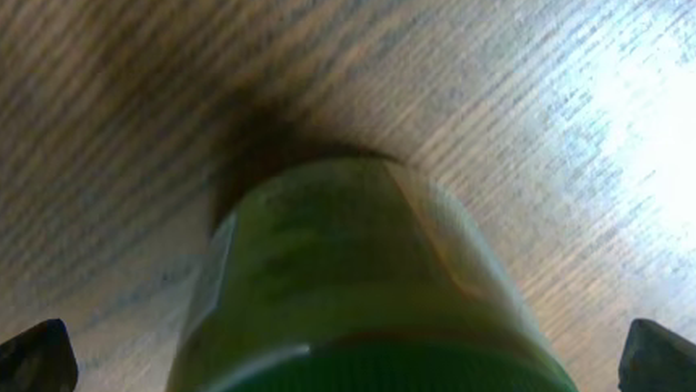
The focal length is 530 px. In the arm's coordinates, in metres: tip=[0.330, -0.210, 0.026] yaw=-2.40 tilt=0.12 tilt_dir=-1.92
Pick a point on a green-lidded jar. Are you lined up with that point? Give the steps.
Green-lidded jar: pixel (363, 342)
Where the gripper would land: (337, 245)
Error right in the image ≈ -0.001 m
Error up in the image ≈ 0.025 m, ignoring height (the point only appears below the landing spot because of the viewpoint)
Image right, in the arm's axes = (cos(yaw), sin(yaw)) = (cos(-2.40), sin(-2.40)) = (-0.737, -0.675)
Image up, in the arm's axes = (-sin(yaw), cos(yaw)) = (0.675, -0.737)
Move = error right * image right + error up * image up = -0.001 * (-0.737, -0.675) + 0.025 * (0.675, -0.737) = (0.018, -0.018) m
Goal = tip + move = (0.330, -0.210) + (0.018, -0.018) = (0.348, -0.228) m
Distance to move = sqrt(0.018^2 + (-0.018)^2) = 0.025 m
Lined up (within 0.02 m)? 0.025 >= 0.02, so no
